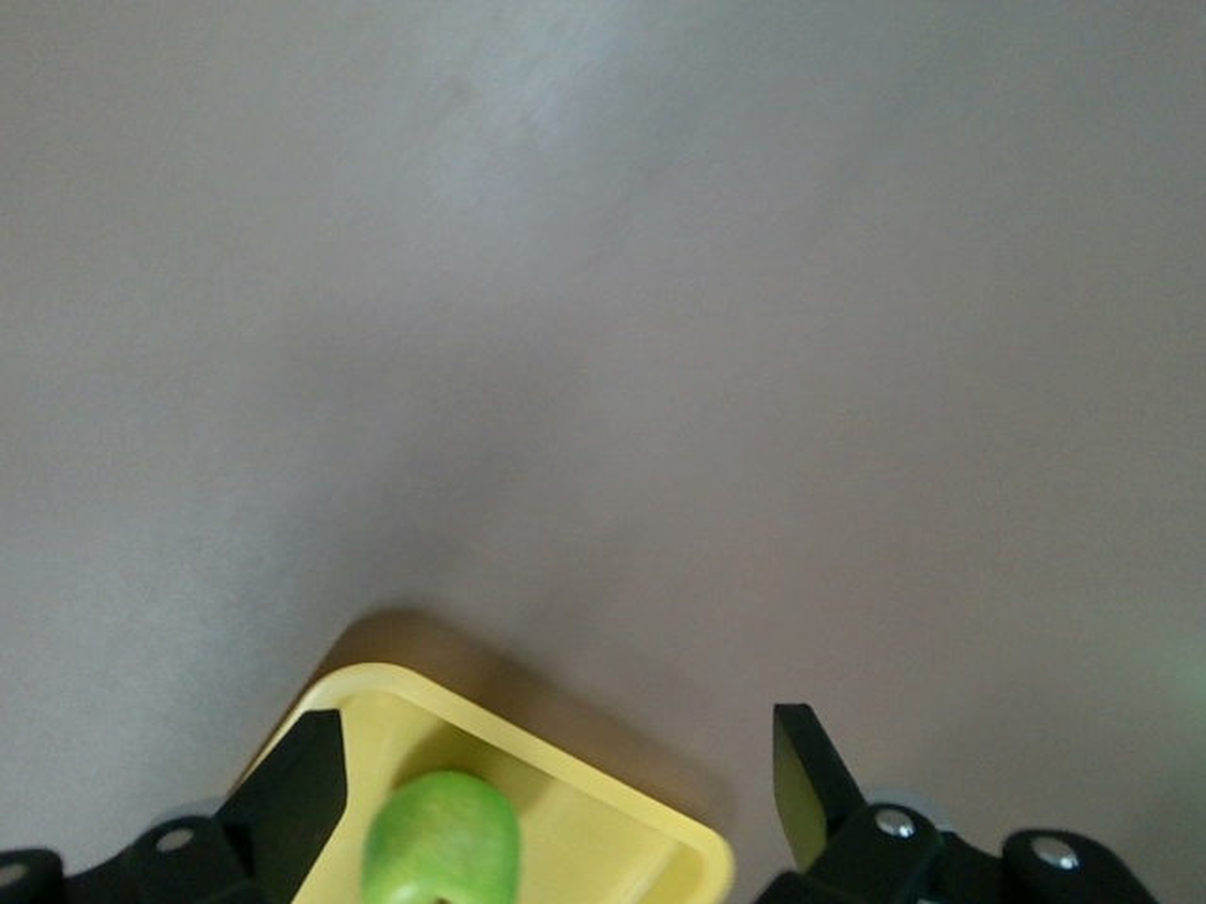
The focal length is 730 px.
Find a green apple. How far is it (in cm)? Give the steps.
Position in the image: (441, 846)
Edges: (368, 837), (519, 837)
Size in the image = 519 - 368 = 151 px
Real size: about 7.4 cm
Distance from the camera = focal length * real size / size in the image = 730 * 7.4 / 151 = 35.8 cm
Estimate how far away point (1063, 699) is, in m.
0.47
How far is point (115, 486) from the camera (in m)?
0.33
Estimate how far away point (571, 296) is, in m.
0.35
